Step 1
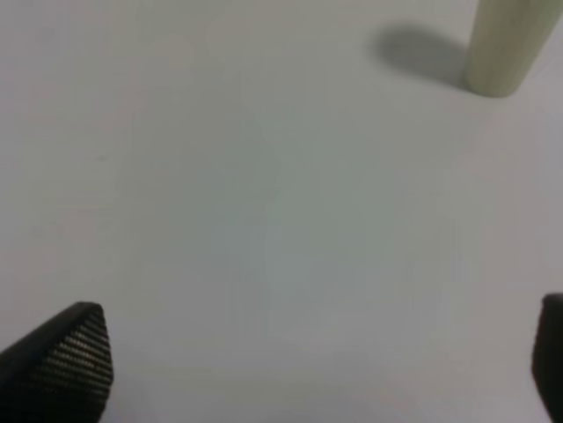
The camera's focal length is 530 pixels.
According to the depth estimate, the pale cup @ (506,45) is 38.2 cm from the camera.
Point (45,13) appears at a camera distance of 48.4 cm.
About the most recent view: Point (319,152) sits 38.1 cm from the camera.
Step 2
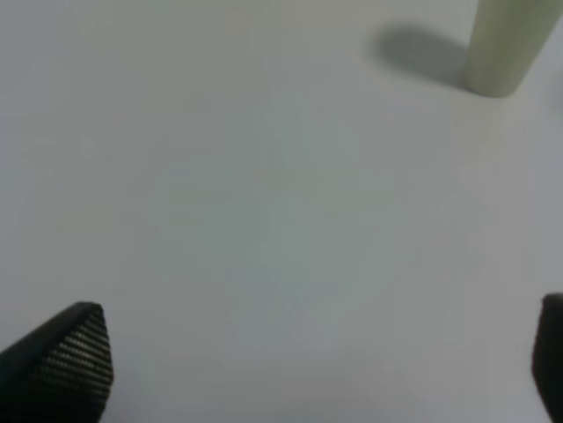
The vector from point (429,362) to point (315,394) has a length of 6.4 cm.
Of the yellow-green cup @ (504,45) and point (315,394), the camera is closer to point (315,394).
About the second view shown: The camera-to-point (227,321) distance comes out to 29.5 cm.
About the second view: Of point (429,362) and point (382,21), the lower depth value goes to point (429,362).
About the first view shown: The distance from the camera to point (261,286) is 30.9 cm.
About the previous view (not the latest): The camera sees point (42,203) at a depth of 34.5 cm.
